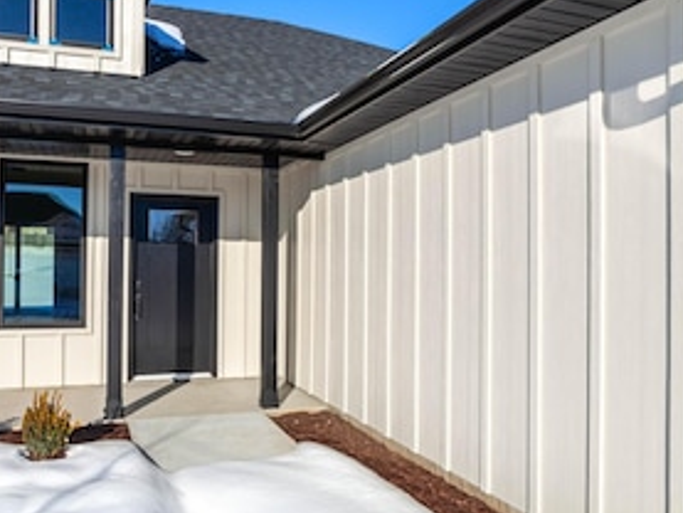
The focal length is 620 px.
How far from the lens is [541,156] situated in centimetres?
365

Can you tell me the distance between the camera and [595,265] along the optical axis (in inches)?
129

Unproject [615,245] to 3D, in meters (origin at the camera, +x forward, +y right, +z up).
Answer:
(3.15, 1.32, 0.06)

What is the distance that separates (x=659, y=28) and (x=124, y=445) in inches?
175

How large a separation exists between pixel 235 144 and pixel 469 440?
11.5ft

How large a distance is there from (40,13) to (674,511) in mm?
7781

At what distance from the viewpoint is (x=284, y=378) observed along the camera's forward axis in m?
7.81

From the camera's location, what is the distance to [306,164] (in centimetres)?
726

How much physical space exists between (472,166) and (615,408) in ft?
5.95

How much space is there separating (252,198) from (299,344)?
6.32 ft

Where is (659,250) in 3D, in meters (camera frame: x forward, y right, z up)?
(2.94, 1.43, 0.03)

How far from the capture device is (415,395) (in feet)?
16.3

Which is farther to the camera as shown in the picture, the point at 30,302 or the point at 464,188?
the point at 30,302

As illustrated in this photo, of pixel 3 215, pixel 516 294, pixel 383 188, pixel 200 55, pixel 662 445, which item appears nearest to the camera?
pixel 662 445

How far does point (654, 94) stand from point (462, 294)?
6.03 feet

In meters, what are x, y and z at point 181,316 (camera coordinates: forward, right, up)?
(7.55, -2.03, -0.75)

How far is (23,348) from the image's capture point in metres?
6.78

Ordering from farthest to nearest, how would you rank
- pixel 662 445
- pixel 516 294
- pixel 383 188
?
pixel 383 188 → pixel 516 294 → pixel 662 445

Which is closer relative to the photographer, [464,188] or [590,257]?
[590,257]

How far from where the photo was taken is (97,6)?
7467mm

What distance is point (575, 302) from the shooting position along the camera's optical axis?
3398 mm

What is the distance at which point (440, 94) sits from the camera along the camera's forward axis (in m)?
4.52

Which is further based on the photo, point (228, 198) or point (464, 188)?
point (228, 198)
